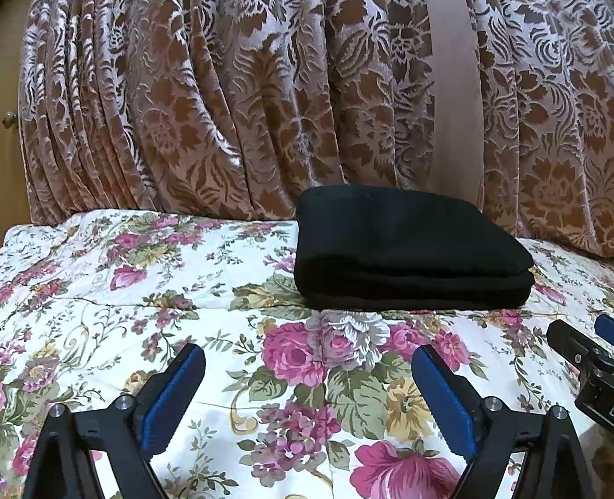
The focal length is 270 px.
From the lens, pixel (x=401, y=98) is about 16.9 inches away.
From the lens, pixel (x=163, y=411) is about 2.6 inches away.
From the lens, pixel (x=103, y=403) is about 4.9 inches away.
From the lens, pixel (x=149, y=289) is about 10.3 inches away.
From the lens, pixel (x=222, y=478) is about 3.7 inches away.
